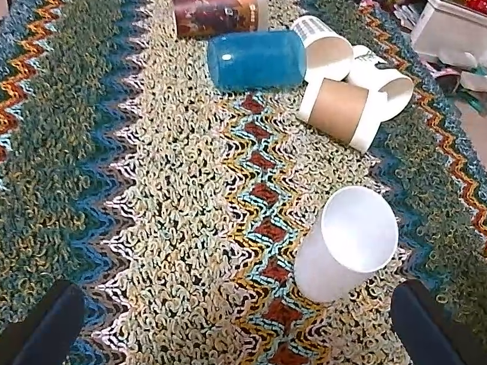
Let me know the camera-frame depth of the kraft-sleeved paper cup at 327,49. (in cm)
Roughly 40.5 centimetres.

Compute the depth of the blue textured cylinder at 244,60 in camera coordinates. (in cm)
Roughly 37.8 centimetres.

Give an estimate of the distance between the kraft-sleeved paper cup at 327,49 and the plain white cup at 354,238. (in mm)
Roughly 260 millimetres.

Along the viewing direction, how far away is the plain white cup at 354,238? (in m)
Roughly 0.232 metres.

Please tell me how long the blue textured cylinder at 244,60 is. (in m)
Roughly 0.107 metres.

